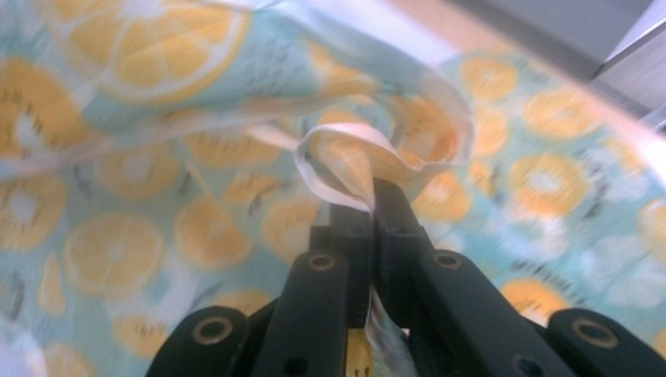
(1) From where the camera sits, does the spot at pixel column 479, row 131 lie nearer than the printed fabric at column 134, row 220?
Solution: nope
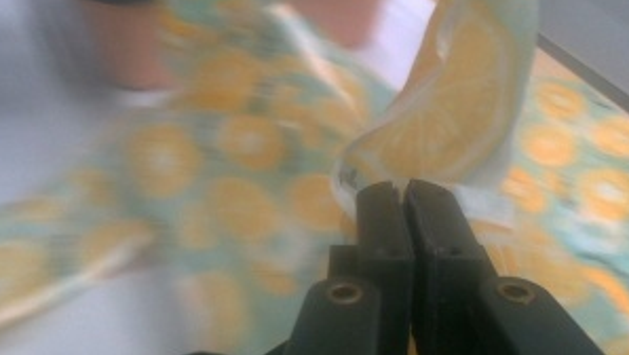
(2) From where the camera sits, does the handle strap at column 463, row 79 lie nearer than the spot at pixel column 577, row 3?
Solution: yep
